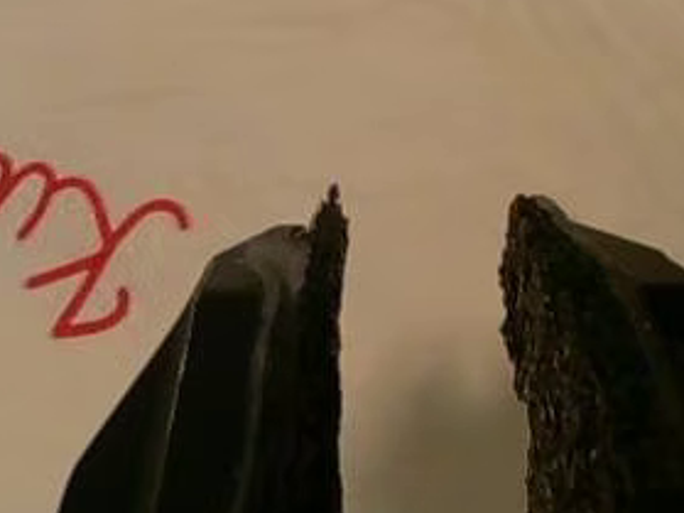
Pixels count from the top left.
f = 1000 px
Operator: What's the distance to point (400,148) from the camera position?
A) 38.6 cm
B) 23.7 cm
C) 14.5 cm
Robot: B)
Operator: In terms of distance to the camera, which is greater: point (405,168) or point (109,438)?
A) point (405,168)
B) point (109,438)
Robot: A)
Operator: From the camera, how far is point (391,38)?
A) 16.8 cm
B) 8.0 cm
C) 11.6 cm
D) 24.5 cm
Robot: D)
